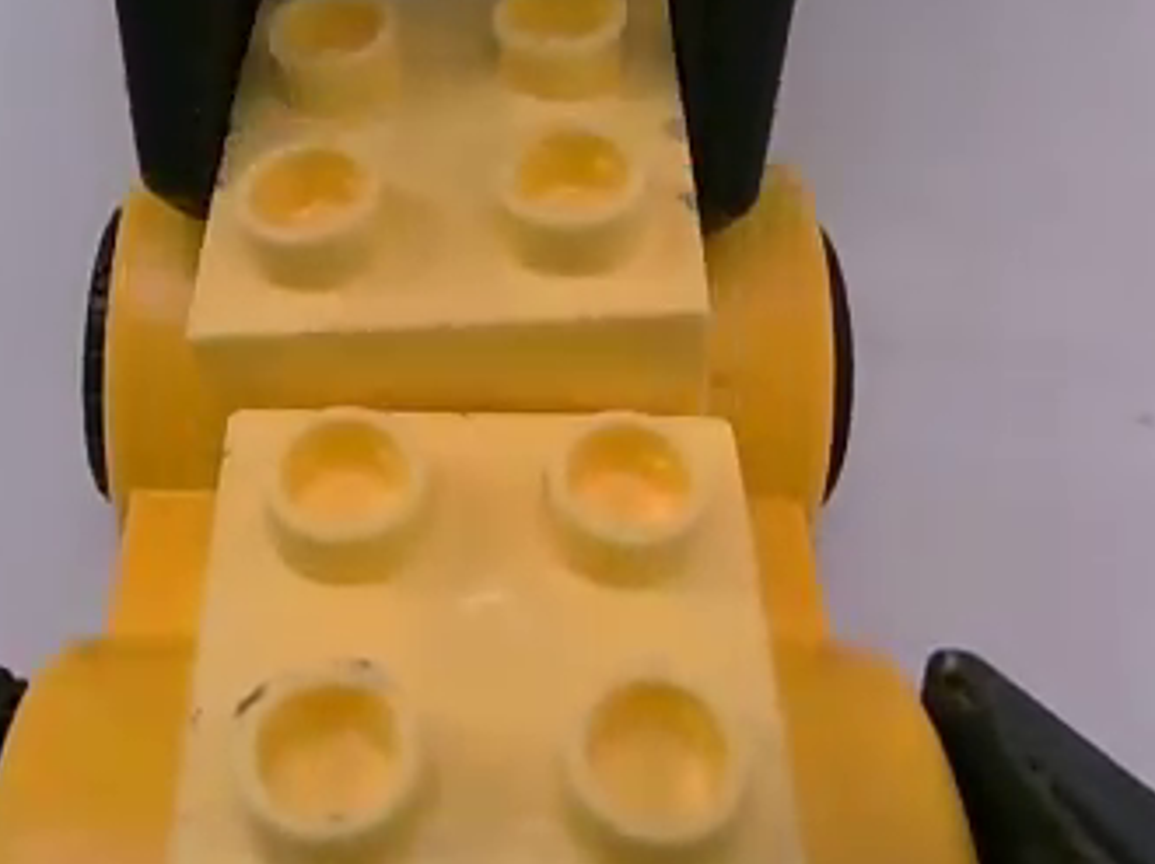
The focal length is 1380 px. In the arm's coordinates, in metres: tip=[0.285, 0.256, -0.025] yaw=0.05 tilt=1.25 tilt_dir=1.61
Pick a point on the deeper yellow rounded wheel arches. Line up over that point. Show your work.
Deeper yellow rounded wheel arches: pixel (78, 855)
Going straight down, the gripper lands at: (465, 739)
Offset right in the image ≈ -0.021 m
Offset up in the image ≈ -0.015 m
Image right, in the arm's axes = (cos(yaw), sin(yaw)) = (cos(0.05), sin(0.05)) = (0.999, 0.050)
Image up, in the arm's axes = (-sin(yaw), cos(yaw)) = (-0.050, 0.999)
Move = offset right · image right + offset up · image up = -0.021 · (0.999, 0.050) + (-0.015) · (-0.050, 0.999) = (-0.020, -0.016) m
New position = tip + move = (0.285, 0.256) + (-0.020, -0.016) = (0.265, 0.240) m
Distance to move = √((-0.020)² + (-0.016)²) = 0.026 m
Already lined up (within 0.02 m)? 0.026 ≥ 0.02, so no
